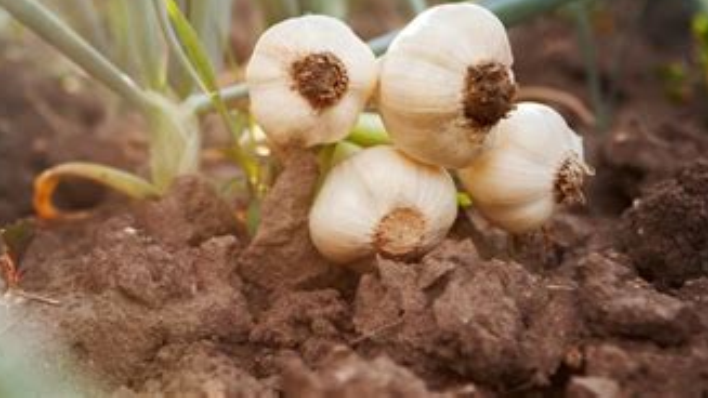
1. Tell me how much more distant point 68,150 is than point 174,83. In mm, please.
Estimated 152 millimeters.
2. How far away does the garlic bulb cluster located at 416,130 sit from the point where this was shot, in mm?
It's 668 millimeters away.
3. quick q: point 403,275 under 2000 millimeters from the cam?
yep
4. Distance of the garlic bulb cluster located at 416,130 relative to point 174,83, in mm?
Close to 154 millimeters.
